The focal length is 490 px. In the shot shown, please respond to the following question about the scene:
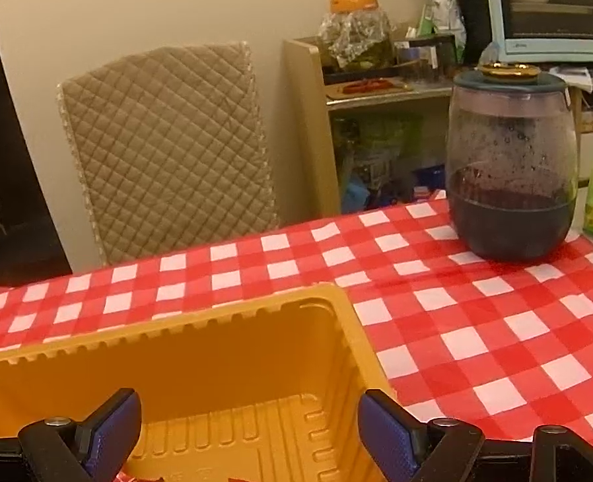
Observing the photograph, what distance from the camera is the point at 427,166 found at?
1341 mm

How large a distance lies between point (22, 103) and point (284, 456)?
1268 mm

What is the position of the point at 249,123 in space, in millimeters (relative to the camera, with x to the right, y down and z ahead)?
(-101, -261, 1066)

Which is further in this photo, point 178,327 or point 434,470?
point 178,327

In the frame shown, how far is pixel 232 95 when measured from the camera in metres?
1.04

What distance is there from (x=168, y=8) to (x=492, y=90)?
1.01 m

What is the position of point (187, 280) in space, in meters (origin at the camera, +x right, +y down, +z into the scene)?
(-0.109, 0.040, 0.484)

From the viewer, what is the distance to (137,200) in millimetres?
1075

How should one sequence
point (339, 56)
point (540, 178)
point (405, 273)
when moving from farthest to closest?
1. point (339, 56)
2. point (405, 273)
3. point (540, 178)

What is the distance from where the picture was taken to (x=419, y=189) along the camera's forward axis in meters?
1.15

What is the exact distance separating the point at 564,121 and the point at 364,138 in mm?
957

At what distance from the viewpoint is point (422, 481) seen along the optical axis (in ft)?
0.23

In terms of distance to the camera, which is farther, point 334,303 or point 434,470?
point 334,303

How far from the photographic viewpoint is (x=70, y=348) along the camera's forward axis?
296mm

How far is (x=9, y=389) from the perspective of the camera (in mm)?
295

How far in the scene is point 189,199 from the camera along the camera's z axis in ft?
3.60

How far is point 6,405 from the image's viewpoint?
295 mm

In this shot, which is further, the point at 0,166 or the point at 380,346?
the point at 0,166

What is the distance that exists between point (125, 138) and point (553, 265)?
0.90m

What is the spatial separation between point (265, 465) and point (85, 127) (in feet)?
3.06

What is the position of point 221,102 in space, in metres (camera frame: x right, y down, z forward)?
(-0.159, -0.306, 1.042)

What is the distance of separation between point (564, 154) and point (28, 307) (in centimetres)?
55.1

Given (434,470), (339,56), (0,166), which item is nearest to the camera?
(434,470)
